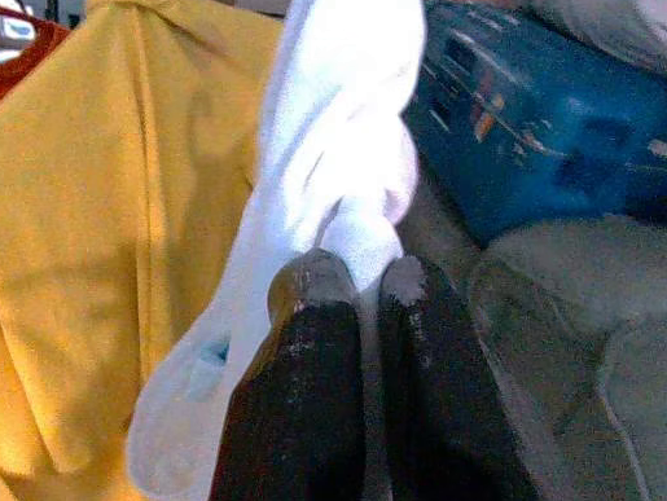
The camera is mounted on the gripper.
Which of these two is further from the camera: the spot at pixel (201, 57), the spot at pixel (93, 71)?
The spot at pixel (201, 57)
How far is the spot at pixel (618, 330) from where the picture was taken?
Approximately 476 mm
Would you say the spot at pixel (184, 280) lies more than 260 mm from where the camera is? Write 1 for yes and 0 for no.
1
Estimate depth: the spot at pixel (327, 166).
Approximately 115 mm
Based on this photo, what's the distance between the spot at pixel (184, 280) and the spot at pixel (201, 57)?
Approximately 201 mm
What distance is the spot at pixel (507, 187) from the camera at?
Approximately 672 mm
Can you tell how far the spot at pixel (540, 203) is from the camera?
Approximately 656 mm
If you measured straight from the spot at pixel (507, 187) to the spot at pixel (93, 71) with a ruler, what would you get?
Approximately 501 mm
